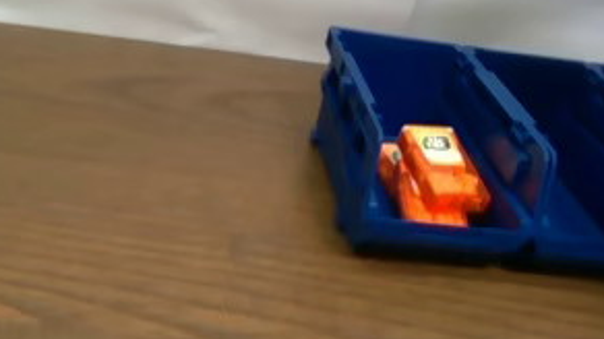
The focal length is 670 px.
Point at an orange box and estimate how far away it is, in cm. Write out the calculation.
Position in the image: (437, 162)
Opposite edges: (417, 126), (464, 209)
Span in pixels = √((464 - 417)² + (209 - 126)²) = 95 px
Actual span ≈ 6.0 cm
Distance from the camera = focal length · actual span / span in pixels = 670 · 6.0 / 95 = 42.3 cm
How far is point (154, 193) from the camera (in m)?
0.420
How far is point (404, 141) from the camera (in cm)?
42.1
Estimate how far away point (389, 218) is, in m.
0.412
